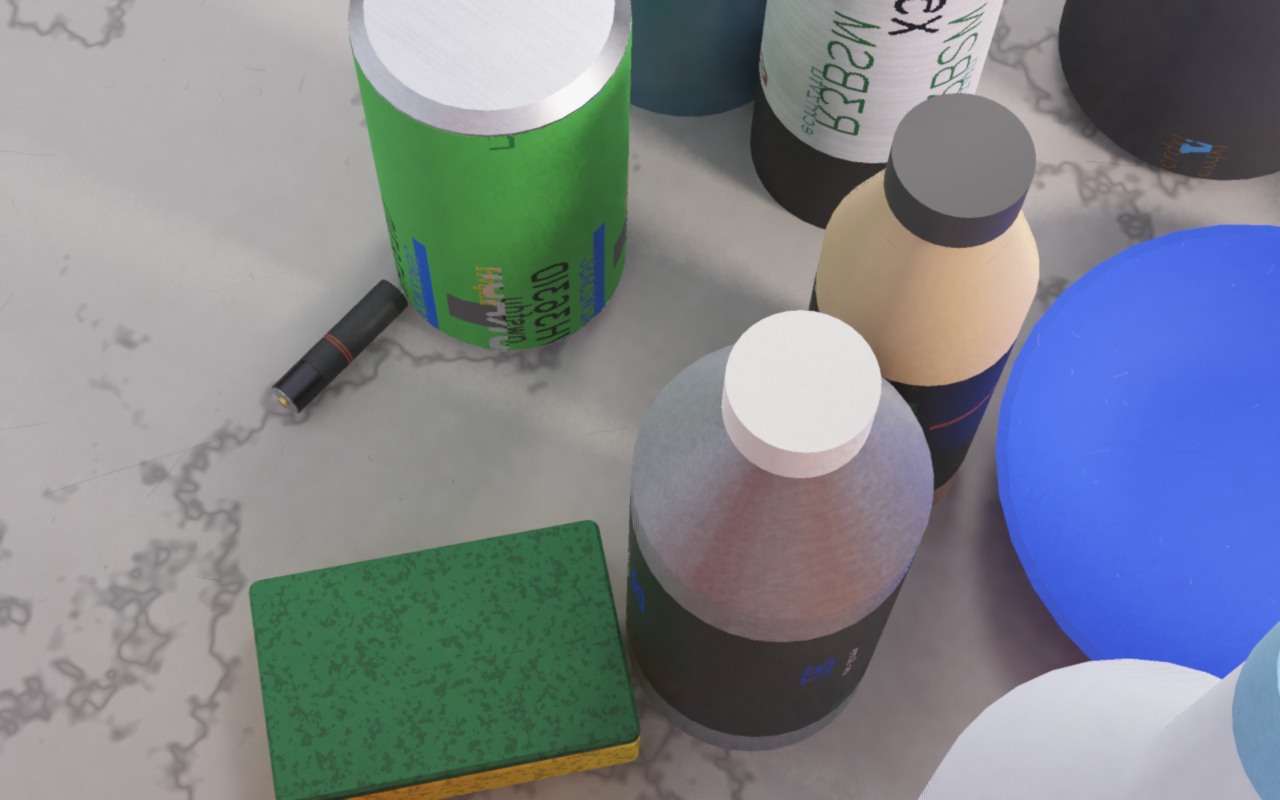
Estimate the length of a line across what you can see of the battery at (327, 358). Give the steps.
Physical size ≈ 4.6 cm
Opposite edges: (281, 404), (398, 289)
Size in pixels = √((398 - 281)² + (404 - 289)²) = 164 px
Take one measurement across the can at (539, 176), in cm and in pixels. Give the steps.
Physical size ≈ 6.3 cm
Opposite edges: (377, 176), (627, 176)
Size in pixels = 627 - 377 = 250 px
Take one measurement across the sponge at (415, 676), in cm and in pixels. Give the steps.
Physical size ≈ 9.0 cm
Opposite edges: (263, 705), (621, 639)
Size in pixels = √((621 - 263)² + (705 - 639)²) = 364 px
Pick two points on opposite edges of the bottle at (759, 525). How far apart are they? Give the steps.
Physical size ≈ 6.2 cm
Opposite edges: (631, 471), (901, 585)
Size in pixels = √((901 - 631)² + (585 - 471)²) = 293 px
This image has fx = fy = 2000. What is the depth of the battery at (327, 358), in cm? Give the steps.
Distance = focal length · physical size / size in pixels = 2000 · 4.6 / 164 = 56.1 cm
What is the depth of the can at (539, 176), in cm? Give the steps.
Distance = focal length · physical size / size in pixels = 2000 · 6.3 / 250 = 50.4 cm
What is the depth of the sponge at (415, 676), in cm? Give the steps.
Distance = focal length · physical size / size in pixels = 2000 · 9.0 / 364 = 49.5 cm
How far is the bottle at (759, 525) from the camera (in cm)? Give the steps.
Distance = focal length · physical size / size in pixels = 2000 · 6.2 / 293 = 42.3 cm
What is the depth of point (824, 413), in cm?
38.2
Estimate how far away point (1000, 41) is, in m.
0.61
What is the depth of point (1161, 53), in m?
0.54
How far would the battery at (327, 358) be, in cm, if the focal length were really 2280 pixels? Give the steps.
Distance = focal length · physical size / size in pixels = 2280 · 4.6 / 164 = 64.0 cm
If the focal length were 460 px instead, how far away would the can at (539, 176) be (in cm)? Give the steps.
Distance = focal length · physical size / size in pixels = 460 · 6.3 / 250 = 11.6 cm
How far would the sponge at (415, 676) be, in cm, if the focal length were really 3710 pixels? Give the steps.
Distance = focal length · physical size / size in pixels = 3710 · 9.0 / 364 = 91.7 cm
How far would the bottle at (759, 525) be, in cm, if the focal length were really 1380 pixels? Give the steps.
Distance = focal length · physical size / size in pixels = 1380 · 6.2 / 293 = 29.2 cm
